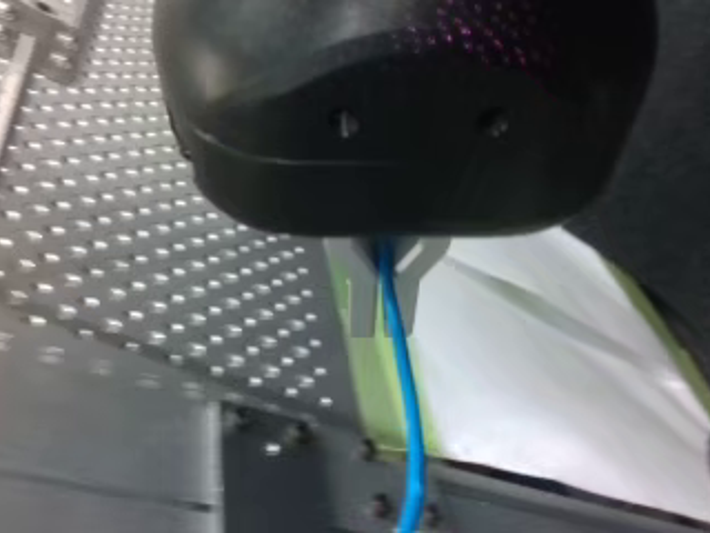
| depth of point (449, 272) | 53.6 centimeters |
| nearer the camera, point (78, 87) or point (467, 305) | point (78, 87) |
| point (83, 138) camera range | 38.1 centimeters |
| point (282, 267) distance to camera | 40.1 centimeters |
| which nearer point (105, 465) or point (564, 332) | point (105, 465) |
